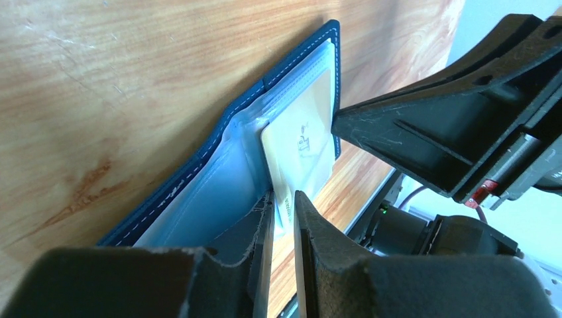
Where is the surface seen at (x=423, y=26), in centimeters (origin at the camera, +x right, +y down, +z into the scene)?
(13.9, -13.8, 28.8)

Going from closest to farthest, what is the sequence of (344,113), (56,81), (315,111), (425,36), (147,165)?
(56,81) < (147,165) < (315,111) < (344,113) < (425,36)

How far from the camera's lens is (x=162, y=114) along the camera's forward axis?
94mm

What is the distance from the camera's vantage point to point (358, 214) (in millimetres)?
345

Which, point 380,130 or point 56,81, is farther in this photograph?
point 380,130

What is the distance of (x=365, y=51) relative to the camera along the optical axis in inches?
7.91

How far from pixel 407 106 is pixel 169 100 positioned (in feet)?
0.407

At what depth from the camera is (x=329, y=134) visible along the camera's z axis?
173 millimetres

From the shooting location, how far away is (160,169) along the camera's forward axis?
0.100 metres

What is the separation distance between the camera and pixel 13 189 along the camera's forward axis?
6.9 cm

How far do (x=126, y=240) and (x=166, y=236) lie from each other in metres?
0.012

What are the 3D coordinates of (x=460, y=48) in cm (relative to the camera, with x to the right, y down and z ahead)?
(28.6, -18.6, 46.4)

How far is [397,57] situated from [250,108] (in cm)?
19.9

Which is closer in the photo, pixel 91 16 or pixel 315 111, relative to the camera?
pixel 91 16

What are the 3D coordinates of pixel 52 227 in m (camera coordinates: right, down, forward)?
(-0.065, 0.018, 0.079)

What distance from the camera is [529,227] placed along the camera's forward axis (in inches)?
21.17

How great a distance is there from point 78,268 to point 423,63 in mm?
389

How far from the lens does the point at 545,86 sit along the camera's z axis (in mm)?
133

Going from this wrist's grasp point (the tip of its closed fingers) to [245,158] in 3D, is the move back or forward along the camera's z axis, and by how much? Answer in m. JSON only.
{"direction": "back", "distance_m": 0.031}

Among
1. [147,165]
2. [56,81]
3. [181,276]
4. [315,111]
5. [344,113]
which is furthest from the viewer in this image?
[344,113]

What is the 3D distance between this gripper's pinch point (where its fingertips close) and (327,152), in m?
0.043

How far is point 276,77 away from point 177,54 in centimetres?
4.5

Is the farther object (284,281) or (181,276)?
(284,281)

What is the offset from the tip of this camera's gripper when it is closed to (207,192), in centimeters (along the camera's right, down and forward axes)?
(-2.8, -0.6, -4.1)

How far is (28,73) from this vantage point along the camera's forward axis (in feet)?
0.209

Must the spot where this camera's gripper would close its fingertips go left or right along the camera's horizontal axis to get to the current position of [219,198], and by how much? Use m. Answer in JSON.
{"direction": "left", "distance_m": 0.025}

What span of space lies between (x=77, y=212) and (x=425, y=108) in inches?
6.39
